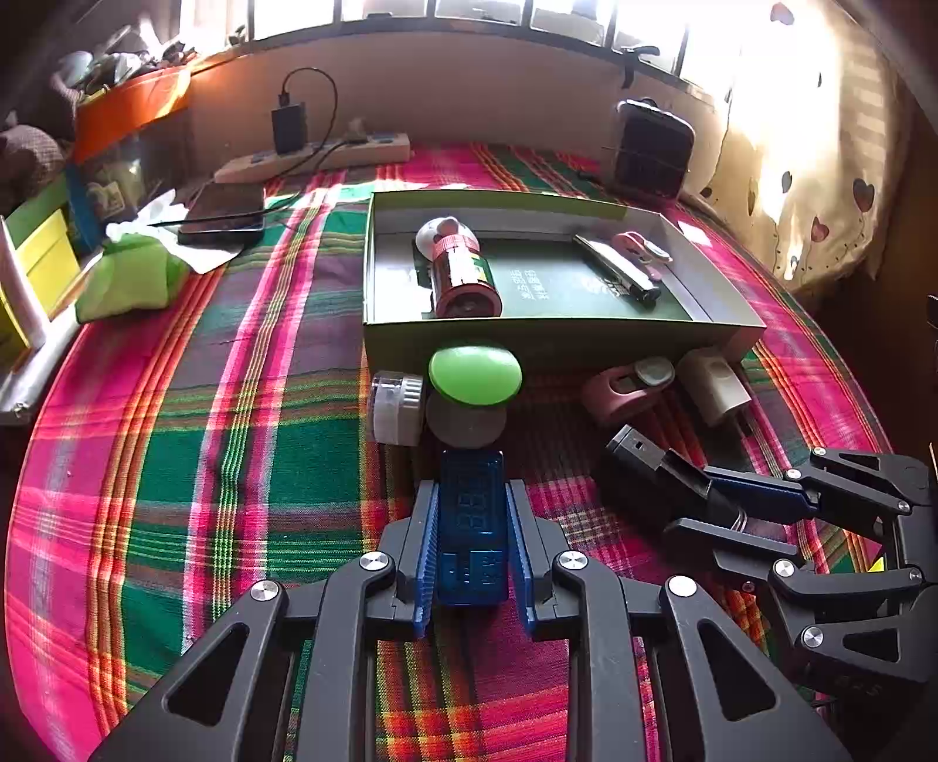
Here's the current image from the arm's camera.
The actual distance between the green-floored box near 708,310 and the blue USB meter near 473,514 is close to 23.5 centimeters.
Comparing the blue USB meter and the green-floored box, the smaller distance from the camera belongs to the blue USB meter.
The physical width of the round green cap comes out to 3.3 centimeters.
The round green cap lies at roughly 12.6 centimeters from the camera.
